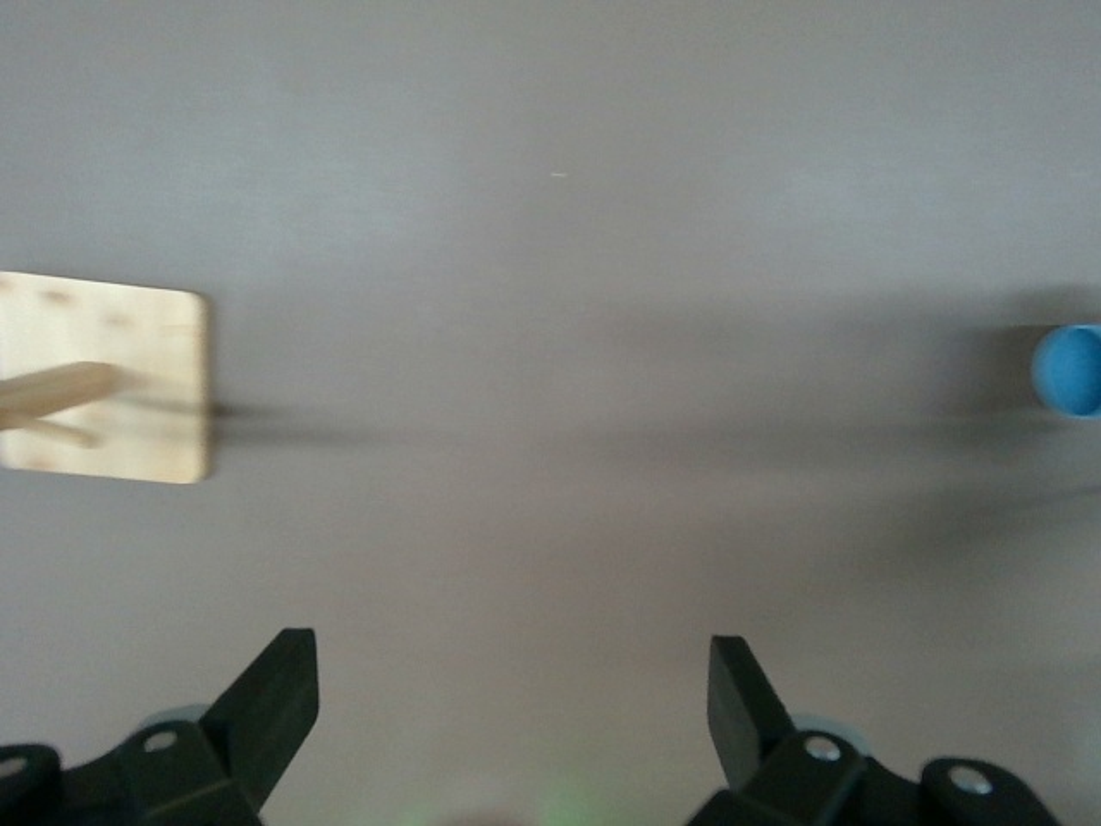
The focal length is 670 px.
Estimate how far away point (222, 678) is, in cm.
61.5
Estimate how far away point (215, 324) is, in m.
0.539
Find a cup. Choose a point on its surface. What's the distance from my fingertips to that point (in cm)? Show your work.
Where the fingertips would meet: at (514, 672), depth ≈ 16.4 cm
Cup: at (1070, 365), depth ≈ 55.4 cm
Ahead = object depth - fingertip depth = 55.4 - 16.4 = 39.0 cm
Right of the fingertips ≈ 44.2 cm
Down from the fingertips ≈ -10.8 cm
Total distance = sqrt(ahead^2 + right^2 + down^2) = sqrt(39.0^2 + 44.2^2 + (-10.8)^2) = 59.9 cm
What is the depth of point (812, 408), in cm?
58.4
